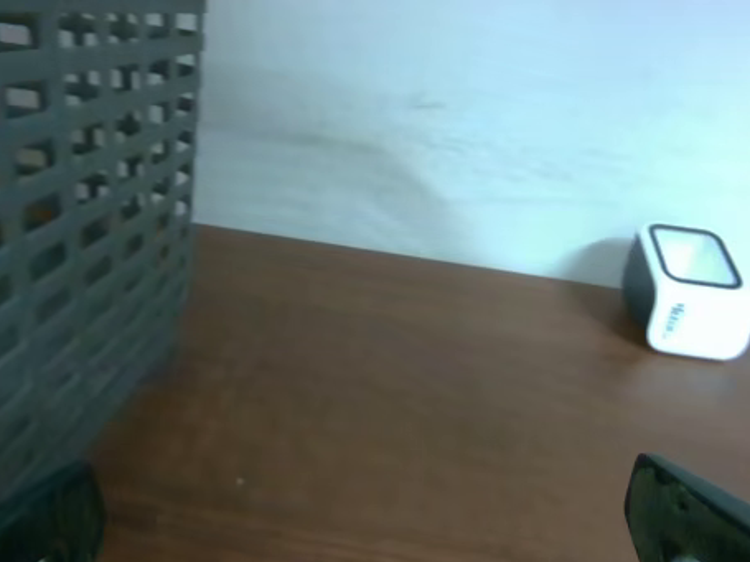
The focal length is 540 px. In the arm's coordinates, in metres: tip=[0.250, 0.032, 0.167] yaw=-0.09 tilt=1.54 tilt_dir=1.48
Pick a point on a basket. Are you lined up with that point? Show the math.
Basket: pixel (7, 248)
Spot straight below the gripper: below the picture
Offset right in the picture ≈ -0.137 m
Offset up in the picture ≈ 0.120 m
Picture right, in the arm's axes = (cos(yaw), sin(yaw)) = (cos(-0.09), sin(-0.09)) = (0.996, -0.090)
Picture up, in the arm's axes = (-sin(yaw), cos(yaw)) = (0.090, 0.996)
Move = offset right * picture right + offset up * picture up = -0.137 * (0.996, -0.090) + 0.120 * (0.090, 0.996) = (-0.126, 0.132) m
New position = tip + move = (0.250, 0.032) + (-0.126, 0.132) = (0.124, 0.164) m
Distance to move = sqrt((-0.126)^2 + 0.132^2) = 0.182 m
Lined up (within 0.02 m)? 0.182 >= 0.02, so no
